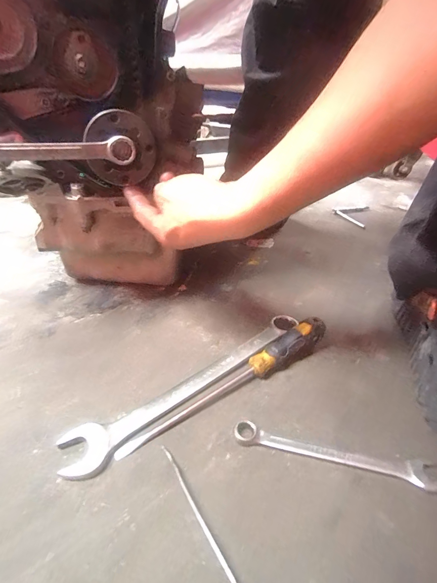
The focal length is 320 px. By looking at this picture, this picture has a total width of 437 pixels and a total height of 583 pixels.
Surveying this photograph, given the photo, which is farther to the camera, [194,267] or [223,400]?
[194,267]

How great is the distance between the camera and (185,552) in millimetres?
213

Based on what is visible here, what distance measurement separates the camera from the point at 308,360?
1.172ft

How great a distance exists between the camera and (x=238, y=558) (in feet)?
0.690

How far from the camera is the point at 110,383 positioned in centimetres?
33.4

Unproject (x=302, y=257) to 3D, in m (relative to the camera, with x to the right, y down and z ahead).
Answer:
(0.153, -0.061, 0.573)

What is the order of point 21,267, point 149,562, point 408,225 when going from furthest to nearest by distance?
point 21,267 → point 408,225 → point 149,562

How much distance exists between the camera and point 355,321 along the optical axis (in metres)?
0.418

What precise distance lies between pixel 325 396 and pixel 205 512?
156 mm

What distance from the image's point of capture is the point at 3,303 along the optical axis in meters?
0.459

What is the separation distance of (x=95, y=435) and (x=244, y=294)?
277 mm

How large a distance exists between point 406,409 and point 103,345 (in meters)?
0.334

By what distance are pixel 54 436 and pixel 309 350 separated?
27.3 cm

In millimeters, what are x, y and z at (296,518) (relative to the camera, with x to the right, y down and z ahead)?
(57, 165, 230)

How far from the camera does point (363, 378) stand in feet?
1.111

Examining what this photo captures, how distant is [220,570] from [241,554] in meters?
0.017

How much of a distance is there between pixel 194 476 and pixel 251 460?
0.049m

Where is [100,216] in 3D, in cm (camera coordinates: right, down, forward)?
(-13.8, -8.8, 36.8)

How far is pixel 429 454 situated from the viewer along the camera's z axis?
0.264 metres

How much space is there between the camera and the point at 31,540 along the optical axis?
0.219 metres

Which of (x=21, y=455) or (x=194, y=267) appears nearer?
(x=21, y=455)

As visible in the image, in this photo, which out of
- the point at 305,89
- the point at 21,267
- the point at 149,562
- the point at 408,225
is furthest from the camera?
the point at 21,267

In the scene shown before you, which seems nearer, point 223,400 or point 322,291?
point 223,400
